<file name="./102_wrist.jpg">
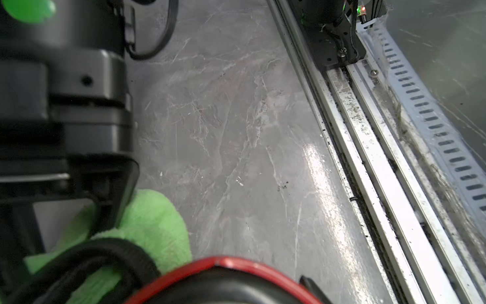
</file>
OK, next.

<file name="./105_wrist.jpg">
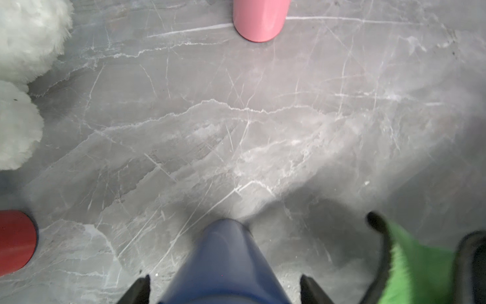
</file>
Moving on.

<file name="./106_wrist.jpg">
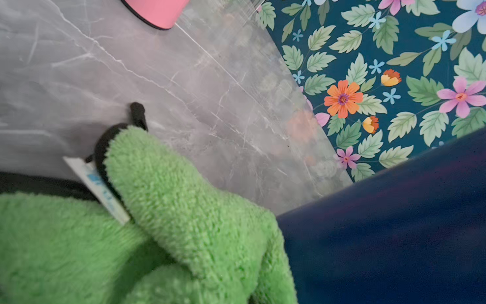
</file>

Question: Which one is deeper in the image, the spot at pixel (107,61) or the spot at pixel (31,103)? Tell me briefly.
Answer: It's the spot at pixel (107,61).

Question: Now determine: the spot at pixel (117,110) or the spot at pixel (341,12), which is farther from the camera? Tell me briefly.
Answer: The spot at pixel (341,12) is further away.

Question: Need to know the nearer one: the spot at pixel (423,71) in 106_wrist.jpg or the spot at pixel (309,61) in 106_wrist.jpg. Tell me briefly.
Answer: Should be the spot at pixel (423,71) in 106_wrist.jpg.

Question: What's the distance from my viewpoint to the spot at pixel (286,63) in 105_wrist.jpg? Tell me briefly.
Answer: Approximately 27.6 cm.

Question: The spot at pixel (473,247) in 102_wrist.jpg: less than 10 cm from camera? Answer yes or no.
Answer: no

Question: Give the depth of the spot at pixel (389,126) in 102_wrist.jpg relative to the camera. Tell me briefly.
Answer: Its depth is about 30.5 cm.

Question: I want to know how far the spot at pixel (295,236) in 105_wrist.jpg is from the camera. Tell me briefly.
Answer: Around 24.3 cm.

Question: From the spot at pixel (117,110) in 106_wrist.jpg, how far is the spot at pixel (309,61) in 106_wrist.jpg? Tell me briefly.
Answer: About 57.6 cm, straight-line.

